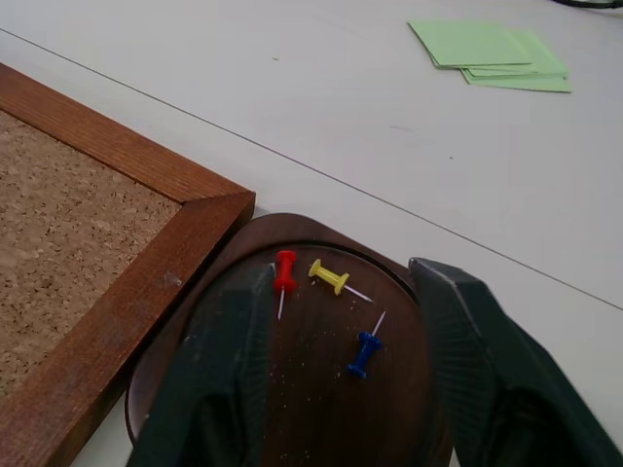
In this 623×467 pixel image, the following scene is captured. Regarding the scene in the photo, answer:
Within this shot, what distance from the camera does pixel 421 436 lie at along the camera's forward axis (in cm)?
11.6

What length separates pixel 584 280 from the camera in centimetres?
17.5

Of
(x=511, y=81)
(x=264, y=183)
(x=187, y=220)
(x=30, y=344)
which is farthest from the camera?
(x=511, y=81)

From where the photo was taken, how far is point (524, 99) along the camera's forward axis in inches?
9.81

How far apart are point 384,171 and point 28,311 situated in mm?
155

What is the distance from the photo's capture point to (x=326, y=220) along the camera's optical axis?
16.8 centimetres

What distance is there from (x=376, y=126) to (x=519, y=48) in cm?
16.6

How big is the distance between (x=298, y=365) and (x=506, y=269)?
0.11m

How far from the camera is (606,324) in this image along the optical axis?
0.16 m

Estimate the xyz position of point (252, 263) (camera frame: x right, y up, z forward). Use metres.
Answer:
(-0.020, -0.010, 0.139)

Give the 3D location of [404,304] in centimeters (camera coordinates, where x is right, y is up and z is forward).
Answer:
(3.5, -2.5, 14.0)

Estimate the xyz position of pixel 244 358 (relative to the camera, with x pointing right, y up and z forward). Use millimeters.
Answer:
(-11, -21, 65)

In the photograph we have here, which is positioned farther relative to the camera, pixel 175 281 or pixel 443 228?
pixel 443 228

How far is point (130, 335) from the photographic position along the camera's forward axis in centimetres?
11.6

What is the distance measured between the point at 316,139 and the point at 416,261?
4.26 inches

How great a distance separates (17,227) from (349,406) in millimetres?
125

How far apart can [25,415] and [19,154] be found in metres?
0.10

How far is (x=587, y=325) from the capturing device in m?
0.16

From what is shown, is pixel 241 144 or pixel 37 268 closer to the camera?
pixel 37 268

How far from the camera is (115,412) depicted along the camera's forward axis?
0.373 feet

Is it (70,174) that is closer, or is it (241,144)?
(70,174)

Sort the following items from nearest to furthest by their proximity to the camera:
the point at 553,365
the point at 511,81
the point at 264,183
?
the point at 553,365 < the point at 264,183 < the point at 511,81

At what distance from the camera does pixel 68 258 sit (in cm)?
12.6
